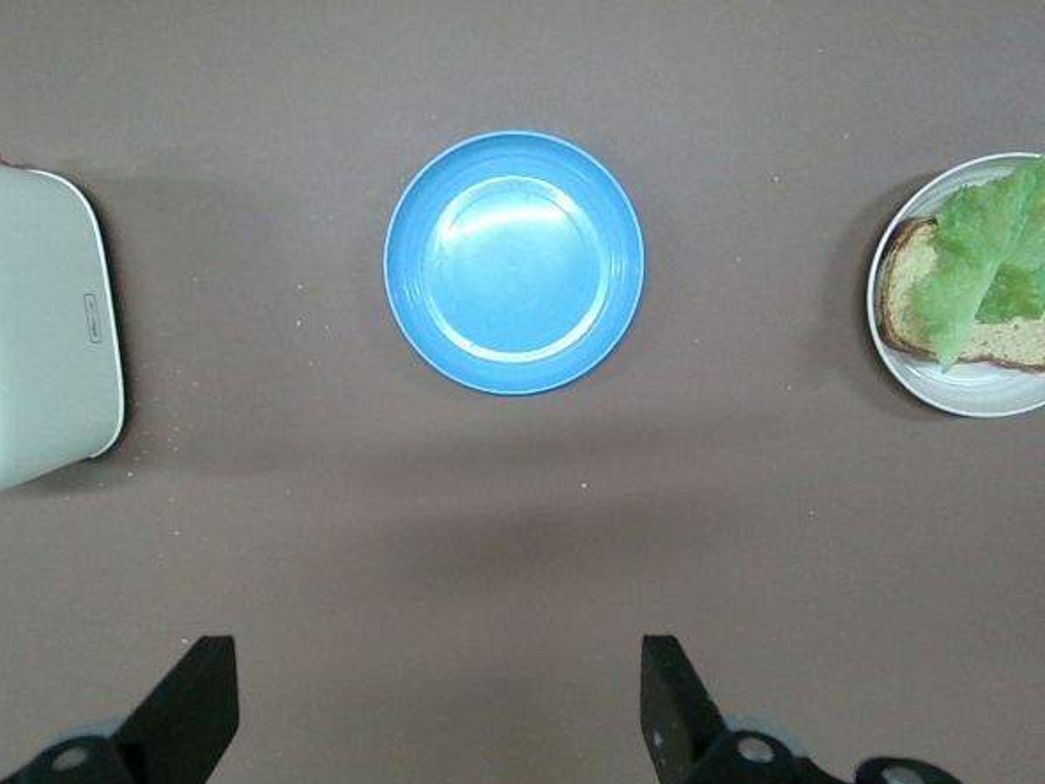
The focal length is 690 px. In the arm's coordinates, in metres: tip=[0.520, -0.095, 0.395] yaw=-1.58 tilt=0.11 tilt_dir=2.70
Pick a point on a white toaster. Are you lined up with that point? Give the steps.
White toaster: pixel (16, 365)
Where the gripper would land: (494, 376)
Gap right in the image ~ -0.305 m
Gap up in the image ~ 0.030 m
Image right, in the arm's axes = (cos(yaw), sin(yaw)) = (cos(-1.58), sin(-1.58)) = (-0.009, -1.000)
Image up, in the arm's axes = (-sin(yaw), cos(yaw)) = (1.000, -0.009)
Move = gap right * image right + gap up * image up = -0.305 * (-0.009, -1.000) + 0.030 * (1.000, -0.009) = (0.033, 0.305) m
Goal = tip + move = (0.520, -0.095) + (0.033, 0.305) = (0.553, 0.210) m
Distance to move = sqrt(0.033**2 + 0.305**2) = 0.307 m
Lined up (within 0.02 m)? 0.307 >= 0.02, so no
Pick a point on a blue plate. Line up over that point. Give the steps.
Blue plate: pixel (511, 245)
Where the gripper would land: (494, 376)
Gap right in the image ~ 0.014 m
Gap up in the image ~ 0.102 m
Image right, in the arm's axes = (cos(yaw), sin(yaw)) = (cos(-1.58), sin(-1.58)) = (-0.009, -1.000)
Image up, in the arm's axes = (-sin(yaw), cos(yaw)) = (1.000, -0.009)
Move = gap right * image right + gap up * image up = 0.014 * (-0.009, -1.000) + 0.102 * (1.000, -0.009) = (0.102, -0.015) m
Goal = tip + move = (0.520, -0.095) + (0.102, -0.015) = (0.622, -0.110) m
Distance to move = sqrt(0.102**2 + (-0.015)**2) = 0.103 m
Lined up before the move (within 0.02 m)? 0.103 >= 0.02, so no
